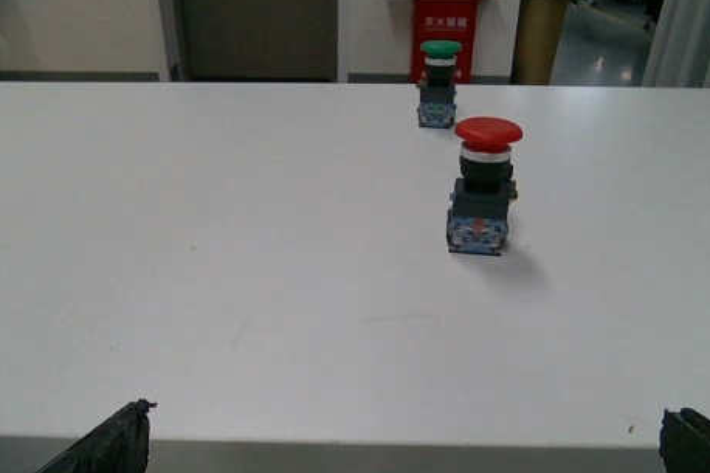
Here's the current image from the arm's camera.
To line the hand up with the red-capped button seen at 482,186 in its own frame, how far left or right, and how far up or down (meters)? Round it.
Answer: 0.07 metres right, 0.06 metres down
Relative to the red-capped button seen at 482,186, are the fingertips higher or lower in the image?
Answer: Lower
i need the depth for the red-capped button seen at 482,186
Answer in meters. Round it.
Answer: Roughly 0.35 metres
